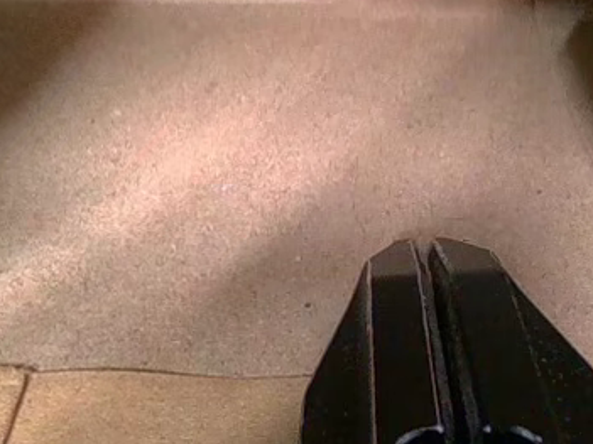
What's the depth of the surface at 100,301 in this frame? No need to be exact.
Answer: 102 millimetres.
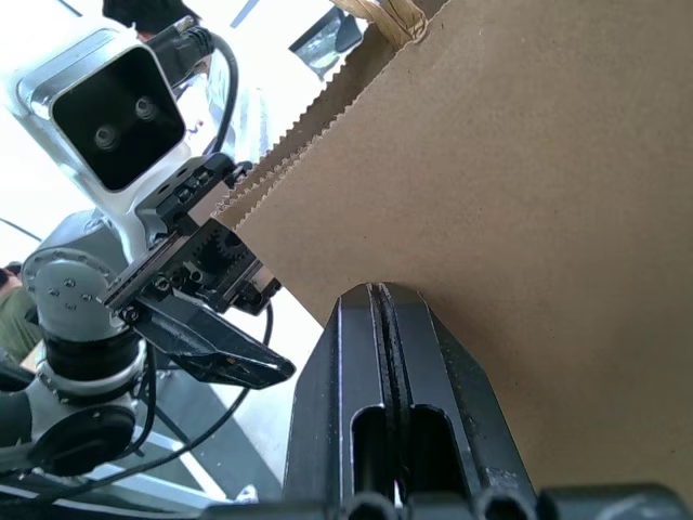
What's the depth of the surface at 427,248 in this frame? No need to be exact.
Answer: 97 millimetres.
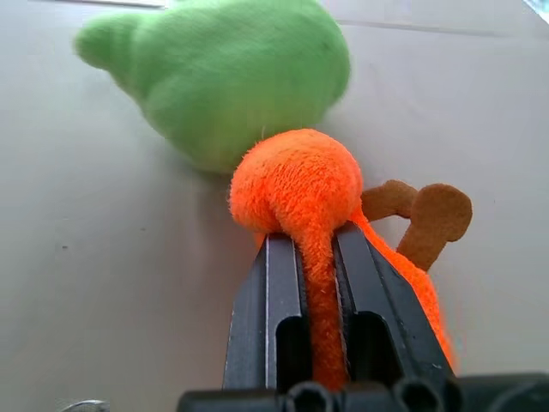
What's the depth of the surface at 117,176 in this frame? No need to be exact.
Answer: 136 millimetres.
